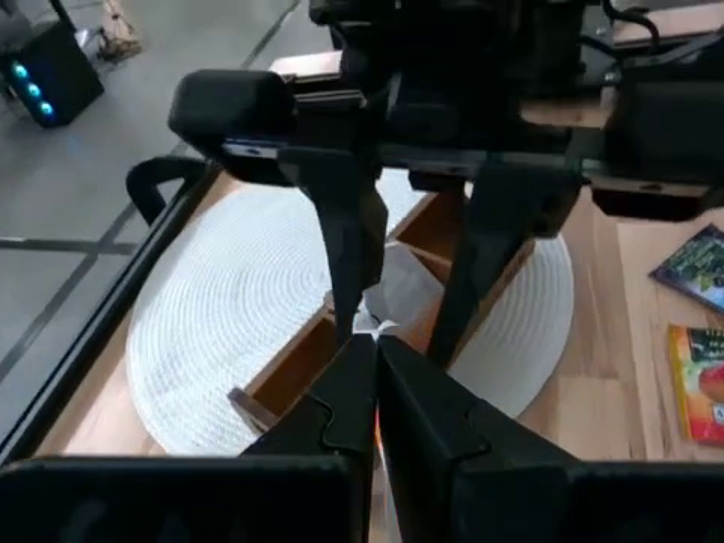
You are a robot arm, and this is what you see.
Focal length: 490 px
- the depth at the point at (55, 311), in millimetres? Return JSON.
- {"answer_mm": 1941}
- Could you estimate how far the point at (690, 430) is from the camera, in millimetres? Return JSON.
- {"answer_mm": 280}
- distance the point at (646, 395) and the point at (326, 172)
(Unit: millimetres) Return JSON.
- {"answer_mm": 252}
